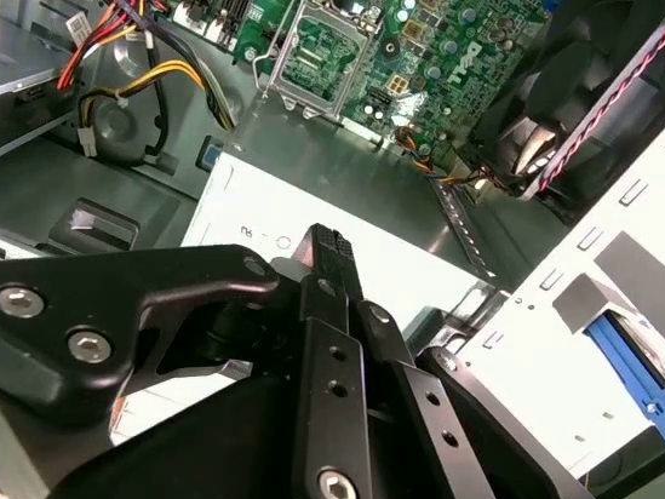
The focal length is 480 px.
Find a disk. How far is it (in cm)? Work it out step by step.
Location: (638, 370)
Opposite edges: (633, 397), (664, 372)
Apparent size = √((664 − 633)² + (397 − 372)²) = 40 px
Real size ≈ 2.5 cm
Distance from the camera = focal length × real size / apparent size = 480 × 2.5 / 40 = 30.0 cm
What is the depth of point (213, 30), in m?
0.28
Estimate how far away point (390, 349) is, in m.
0.11
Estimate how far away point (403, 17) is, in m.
0.28
